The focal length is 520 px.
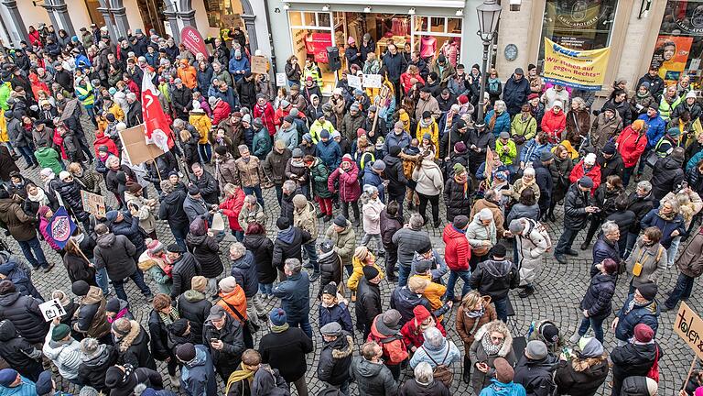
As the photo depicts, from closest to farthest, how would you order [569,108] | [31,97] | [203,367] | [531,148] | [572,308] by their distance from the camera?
1. [203,367]
2. [572,308]
3. [531,148]
4. [569,108]
5. [31,97]

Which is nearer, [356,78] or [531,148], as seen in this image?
[531,148]

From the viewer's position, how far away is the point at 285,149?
423 inches

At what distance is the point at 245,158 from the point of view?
417 inches

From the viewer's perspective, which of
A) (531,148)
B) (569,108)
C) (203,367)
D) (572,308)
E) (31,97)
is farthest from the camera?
(31,97)

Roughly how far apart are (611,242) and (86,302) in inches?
297

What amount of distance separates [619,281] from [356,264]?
192 inches

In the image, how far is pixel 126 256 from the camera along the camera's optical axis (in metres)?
8.66

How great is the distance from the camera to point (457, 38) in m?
16.0

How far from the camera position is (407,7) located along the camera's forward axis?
51.8 feet

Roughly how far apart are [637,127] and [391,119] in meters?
5.28

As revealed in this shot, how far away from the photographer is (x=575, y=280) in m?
9.16

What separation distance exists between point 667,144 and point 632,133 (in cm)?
70

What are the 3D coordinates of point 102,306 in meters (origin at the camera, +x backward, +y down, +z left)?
(-7.44, 1.55, 3.56)

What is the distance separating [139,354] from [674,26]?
14826 millimetres

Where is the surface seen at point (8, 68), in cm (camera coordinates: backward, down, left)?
(-1709, -425, 1125)

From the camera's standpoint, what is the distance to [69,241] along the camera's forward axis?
839 centimetres

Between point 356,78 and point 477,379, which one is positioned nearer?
point 477,379

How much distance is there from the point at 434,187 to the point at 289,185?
2.73 m

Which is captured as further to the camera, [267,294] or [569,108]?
[569,108]

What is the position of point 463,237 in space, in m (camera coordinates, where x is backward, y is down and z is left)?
(-7.83, 0.60, -1.68)

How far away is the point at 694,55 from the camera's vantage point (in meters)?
14.0

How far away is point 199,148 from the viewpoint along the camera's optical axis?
43.8ft
